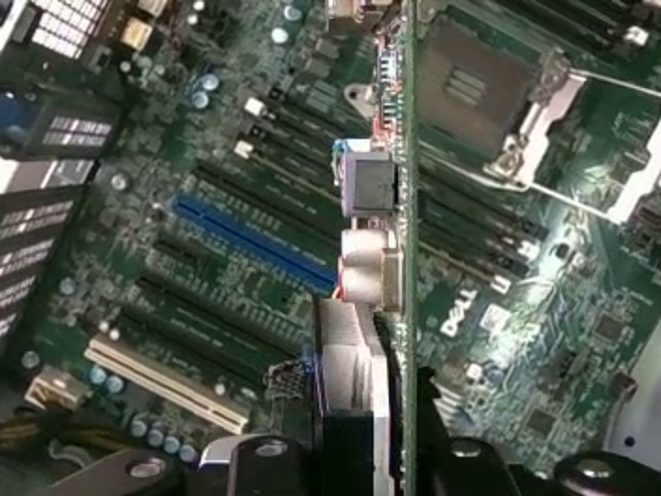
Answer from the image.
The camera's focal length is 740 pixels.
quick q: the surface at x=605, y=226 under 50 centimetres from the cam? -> Yes.
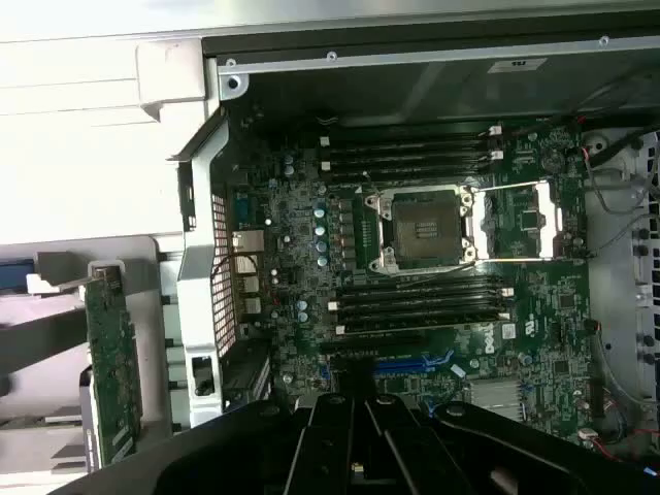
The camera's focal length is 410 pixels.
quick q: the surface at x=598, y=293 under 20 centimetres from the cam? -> No.
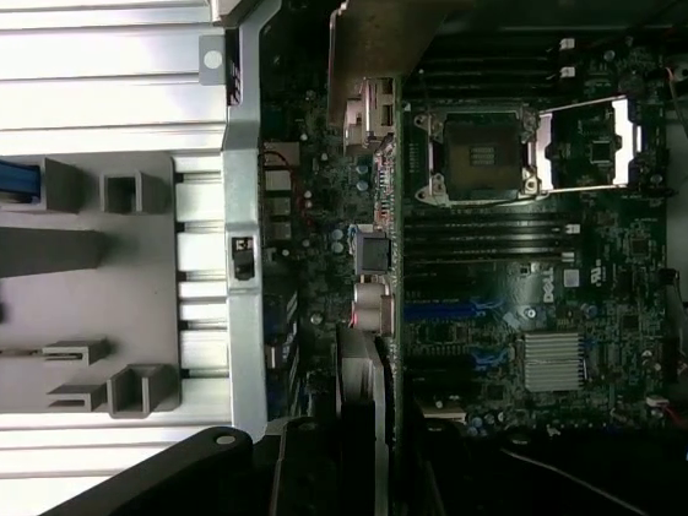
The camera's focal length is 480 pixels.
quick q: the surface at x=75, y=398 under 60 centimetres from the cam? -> Yes.
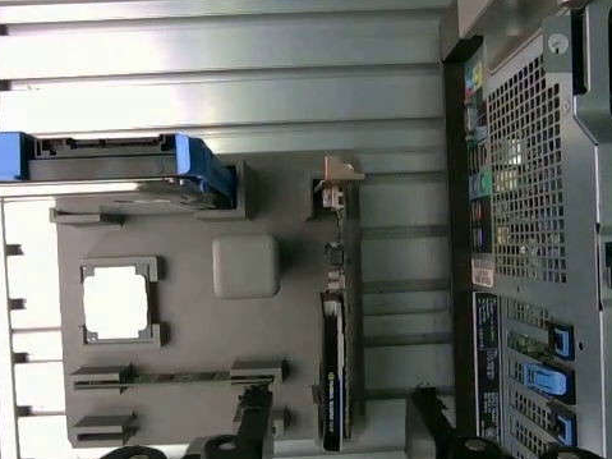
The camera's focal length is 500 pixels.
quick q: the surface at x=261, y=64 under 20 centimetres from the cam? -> No.
